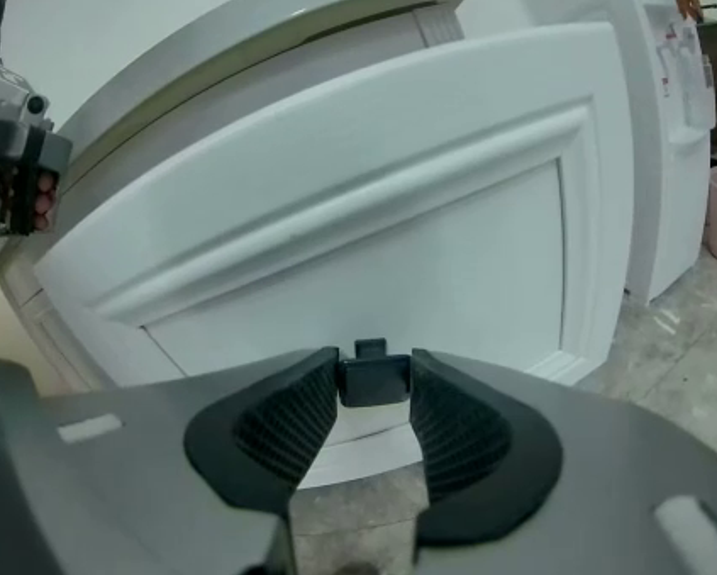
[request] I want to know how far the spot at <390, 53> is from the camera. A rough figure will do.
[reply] 19 cm
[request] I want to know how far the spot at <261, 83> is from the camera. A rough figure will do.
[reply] 20 cm
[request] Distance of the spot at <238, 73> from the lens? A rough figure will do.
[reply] 19 cm
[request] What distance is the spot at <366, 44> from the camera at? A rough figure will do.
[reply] 19 cm
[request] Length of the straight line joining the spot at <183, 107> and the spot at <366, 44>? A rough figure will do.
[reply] 21 cm
